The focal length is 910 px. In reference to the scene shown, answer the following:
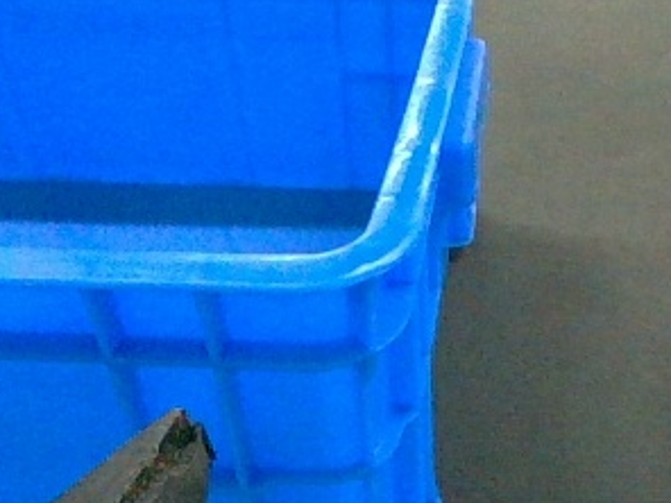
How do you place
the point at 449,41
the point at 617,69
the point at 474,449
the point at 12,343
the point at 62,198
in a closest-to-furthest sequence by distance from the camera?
the point at 12,343
the point at 449,41
the point at 474,449
the point at 62,198
the point at 617,69

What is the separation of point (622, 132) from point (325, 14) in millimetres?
277

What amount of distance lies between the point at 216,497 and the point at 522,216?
33.8cm

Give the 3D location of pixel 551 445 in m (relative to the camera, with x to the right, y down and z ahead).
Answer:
(0.096, 0.086, 0.394)

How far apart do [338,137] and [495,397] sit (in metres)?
0.20

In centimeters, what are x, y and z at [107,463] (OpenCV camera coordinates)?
(-2.3, 2.1, 9.7)

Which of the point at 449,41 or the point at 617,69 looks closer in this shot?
the point at 449,41

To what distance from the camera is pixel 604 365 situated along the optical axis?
0.43 metres

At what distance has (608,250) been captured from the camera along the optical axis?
525mm

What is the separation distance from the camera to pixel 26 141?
0.60m

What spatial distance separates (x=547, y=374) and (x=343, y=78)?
0.703 ft

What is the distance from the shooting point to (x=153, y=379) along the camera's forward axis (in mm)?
258

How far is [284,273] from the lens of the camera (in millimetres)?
228

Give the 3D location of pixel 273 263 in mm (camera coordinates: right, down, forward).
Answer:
(-15, 3, 231)

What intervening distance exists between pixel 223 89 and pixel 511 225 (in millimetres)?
192

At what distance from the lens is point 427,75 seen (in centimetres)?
32.5

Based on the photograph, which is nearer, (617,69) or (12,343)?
(12,343)

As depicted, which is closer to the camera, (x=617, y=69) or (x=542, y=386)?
(x=542, y=386)

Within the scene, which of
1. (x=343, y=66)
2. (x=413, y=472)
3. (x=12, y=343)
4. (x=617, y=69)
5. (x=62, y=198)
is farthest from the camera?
(x=617, y=69)

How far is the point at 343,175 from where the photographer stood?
57.0cm

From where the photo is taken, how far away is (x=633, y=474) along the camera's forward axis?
374 mm

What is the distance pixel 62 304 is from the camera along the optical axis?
0.817ft

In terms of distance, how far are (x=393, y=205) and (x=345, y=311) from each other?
3.2 centimetres
